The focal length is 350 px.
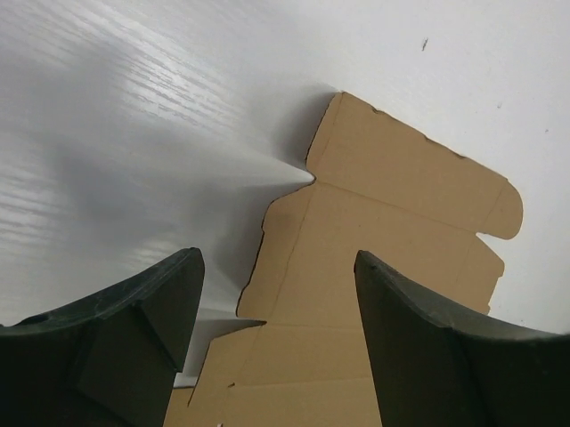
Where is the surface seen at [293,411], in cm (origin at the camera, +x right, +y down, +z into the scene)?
(0.3, 14.6, 25.9)

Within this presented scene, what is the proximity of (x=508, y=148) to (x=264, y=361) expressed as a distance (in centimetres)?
24.8

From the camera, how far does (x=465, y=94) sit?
0.235 metres

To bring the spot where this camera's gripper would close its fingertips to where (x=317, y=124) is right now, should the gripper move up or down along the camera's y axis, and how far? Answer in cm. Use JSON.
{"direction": "up", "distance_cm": 6.7}

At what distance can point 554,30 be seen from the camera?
256mm

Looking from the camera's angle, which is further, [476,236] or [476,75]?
[476,236]

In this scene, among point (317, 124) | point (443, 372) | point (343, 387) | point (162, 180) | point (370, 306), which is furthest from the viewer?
point (343, 387)

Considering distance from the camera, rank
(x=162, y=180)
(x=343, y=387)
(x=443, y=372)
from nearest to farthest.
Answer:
(x=443, y=372)
(x=162, y=180)
(x=343, y=387)

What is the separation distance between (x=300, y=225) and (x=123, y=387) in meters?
0.140

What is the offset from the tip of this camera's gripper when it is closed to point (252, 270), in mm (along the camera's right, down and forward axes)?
(-17, 15, 54)

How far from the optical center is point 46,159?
0.142 metres

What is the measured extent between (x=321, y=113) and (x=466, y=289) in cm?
22.3

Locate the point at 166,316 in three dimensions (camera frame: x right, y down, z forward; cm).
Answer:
(-3.7, 3.0, 10.6)

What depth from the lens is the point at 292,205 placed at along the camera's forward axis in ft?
0.656

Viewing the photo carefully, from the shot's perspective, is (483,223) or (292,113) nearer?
(292,113)

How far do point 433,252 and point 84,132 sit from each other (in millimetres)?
246

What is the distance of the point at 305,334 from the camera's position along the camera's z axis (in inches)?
9.38

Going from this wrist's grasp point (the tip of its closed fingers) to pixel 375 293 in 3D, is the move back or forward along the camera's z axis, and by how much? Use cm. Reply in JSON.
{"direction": "back", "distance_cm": 3.8}

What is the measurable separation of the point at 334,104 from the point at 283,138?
0.113 feet

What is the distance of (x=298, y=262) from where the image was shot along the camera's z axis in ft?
0.707

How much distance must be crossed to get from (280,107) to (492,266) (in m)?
0.261

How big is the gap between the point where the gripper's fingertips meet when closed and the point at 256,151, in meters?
0.061

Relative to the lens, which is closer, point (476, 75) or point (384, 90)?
point (384, 90)

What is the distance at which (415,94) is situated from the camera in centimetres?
21.6

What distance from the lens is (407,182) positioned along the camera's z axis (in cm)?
23.6

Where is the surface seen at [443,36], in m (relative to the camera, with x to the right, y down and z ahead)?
(0.095, -0.111, 0.212)

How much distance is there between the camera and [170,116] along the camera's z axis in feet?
0.517
